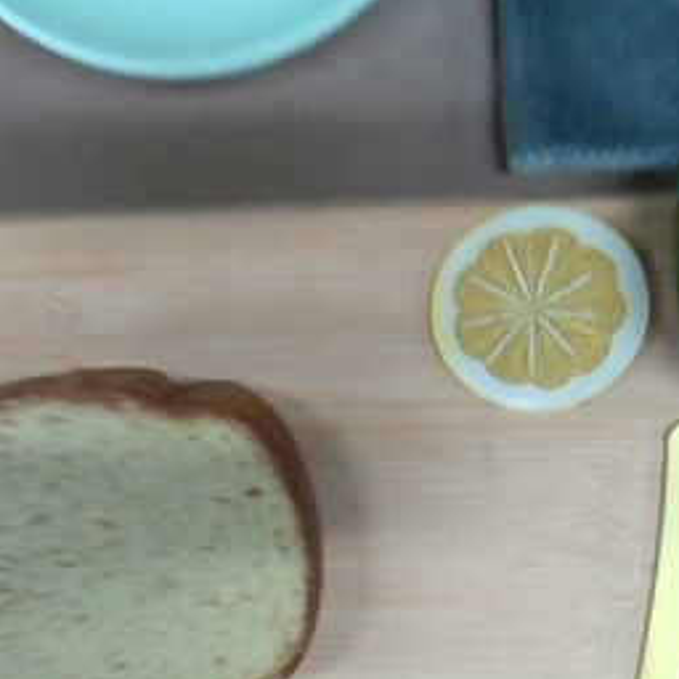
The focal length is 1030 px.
How much jaw opening does the lemon slice require? No need to be exact.
Answer: Around 6 cm.
